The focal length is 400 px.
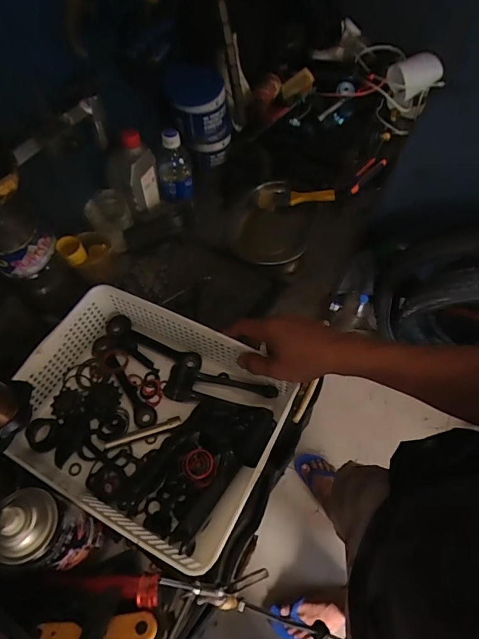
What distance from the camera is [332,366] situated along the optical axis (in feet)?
1.476

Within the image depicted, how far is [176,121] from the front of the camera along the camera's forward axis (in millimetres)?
753

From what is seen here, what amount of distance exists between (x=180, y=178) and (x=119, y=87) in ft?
0.567

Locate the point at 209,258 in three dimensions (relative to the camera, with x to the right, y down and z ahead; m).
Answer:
(-0.054, -0.109, 0.716)

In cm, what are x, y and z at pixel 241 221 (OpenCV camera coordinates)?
(0.3, -20.3, 83.2)

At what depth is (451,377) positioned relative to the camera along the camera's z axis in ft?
1.372

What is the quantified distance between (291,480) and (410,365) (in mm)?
1014

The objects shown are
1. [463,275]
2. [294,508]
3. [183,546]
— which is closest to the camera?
[183,546]

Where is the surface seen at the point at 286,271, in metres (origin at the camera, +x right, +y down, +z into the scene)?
(0.085, -0.086, 0.719)

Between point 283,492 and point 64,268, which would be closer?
point 64,268

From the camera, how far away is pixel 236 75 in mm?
802

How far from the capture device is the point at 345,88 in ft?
3.046

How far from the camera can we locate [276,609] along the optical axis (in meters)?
1.140

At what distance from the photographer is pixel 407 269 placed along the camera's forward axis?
1245 millimetres

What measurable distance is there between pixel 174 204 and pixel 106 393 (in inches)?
14.53

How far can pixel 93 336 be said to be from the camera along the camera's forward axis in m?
0.606

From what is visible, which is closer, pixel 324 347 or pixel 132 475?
pixel 324 347

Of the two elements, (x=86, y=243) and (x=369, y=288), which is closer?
(x=86, y=243)

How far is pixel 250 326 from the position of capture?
0.494 metres

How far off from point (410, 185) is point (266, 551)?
1175 mm

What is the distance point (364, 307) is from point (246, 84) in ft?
2.720

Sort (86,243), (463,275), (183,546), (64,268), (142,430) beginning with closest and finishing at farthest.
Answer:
(183,546) → (142,430) → (64,268) → (86,243) → (463,275)

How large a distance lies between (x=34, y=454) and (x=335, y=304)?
1104 mm
